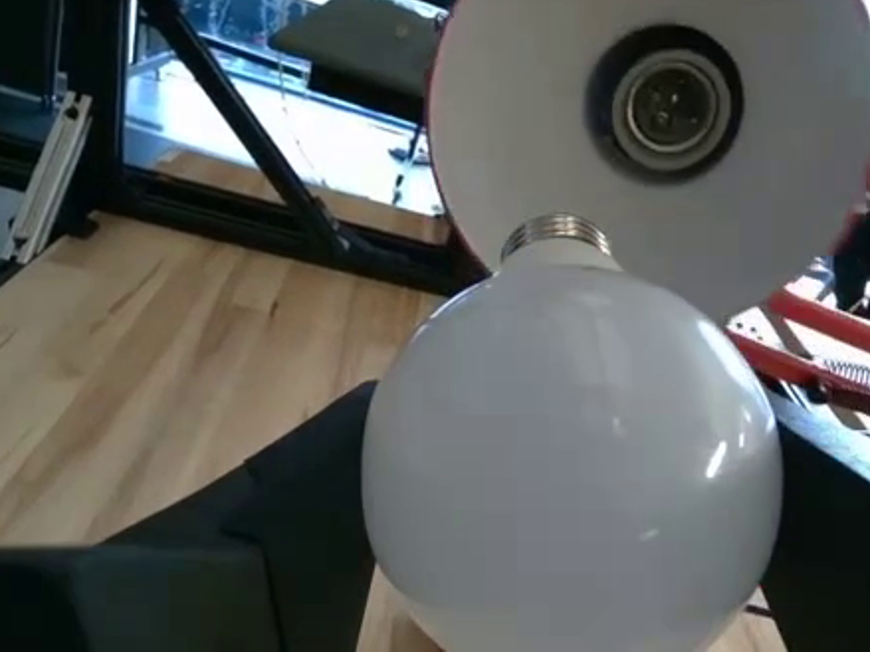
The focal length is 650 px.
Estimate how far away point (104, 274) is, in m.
0.536
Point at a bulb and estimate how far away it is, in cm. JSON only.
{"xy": [571, 450], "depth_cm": 6.9}
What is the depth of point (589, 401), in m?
0.071
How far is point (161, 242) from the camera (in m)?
0.603
